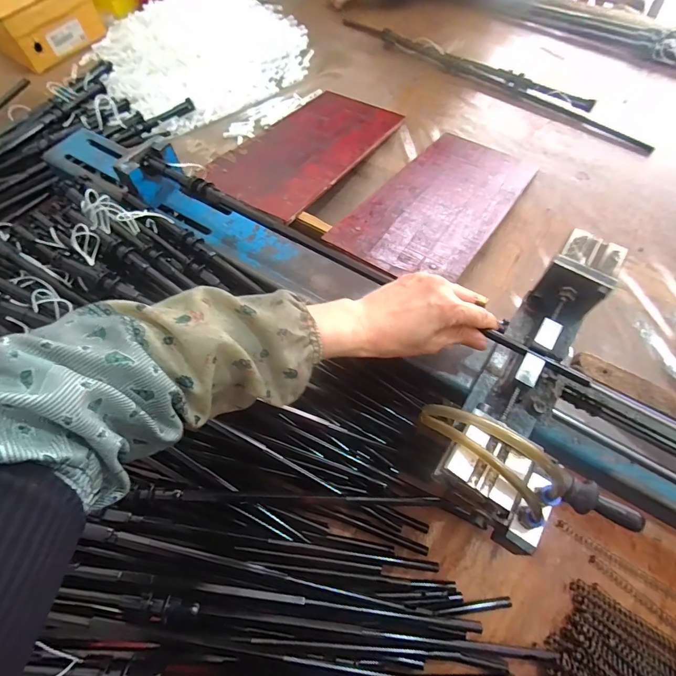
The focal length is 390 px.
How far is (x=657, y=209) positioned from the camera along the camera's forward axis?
588 mm

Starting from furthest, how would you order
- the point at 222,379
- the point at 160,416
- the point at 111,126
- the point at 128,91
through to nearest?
the point at 128,91, the point at 111,126, the point at 222,379, the point at 160,416

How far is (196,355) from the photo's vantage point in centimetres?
23.9

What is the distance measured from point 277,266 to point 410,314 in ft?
0.681

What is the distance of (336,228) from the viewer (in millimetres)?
493

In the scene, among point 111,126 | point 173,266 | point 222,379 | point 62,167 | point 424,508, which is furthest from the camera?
point 111,126

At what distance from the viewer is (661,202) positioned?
59.4 cm

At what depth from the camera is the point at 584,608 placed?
14.88 inches

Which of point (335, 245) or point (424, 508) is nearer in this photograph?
point (424, 508)

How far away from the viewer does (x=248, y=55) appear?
78.9 centimetres

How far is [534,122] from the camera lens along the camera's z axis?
699mm

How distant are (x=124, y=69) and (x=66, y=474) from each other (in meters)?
0.922

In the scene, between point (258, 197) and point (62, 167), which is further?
point (62, 167)

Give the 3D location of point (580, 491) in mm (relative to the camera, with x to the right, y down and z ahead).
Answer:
(194, 122, 310)

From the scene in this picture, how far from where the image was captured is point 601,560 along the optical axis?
38.4 centimetres

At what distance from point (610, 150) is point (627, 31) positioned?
0.314 meters

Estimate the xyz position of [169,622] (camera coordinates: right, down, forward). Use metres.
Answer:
(-0.140, 0.237, 0.324)

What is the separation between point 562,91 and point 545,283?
21.13 inches

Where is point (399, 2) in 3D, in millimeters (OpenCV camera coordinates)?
(140, -762, 882)

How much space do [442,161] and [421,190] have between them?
101mm

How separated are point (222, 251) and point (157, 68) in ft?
1.827

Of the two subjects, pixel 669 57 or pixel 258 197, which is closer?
pixel 258 197

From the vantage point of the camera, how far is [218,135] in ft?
2.350
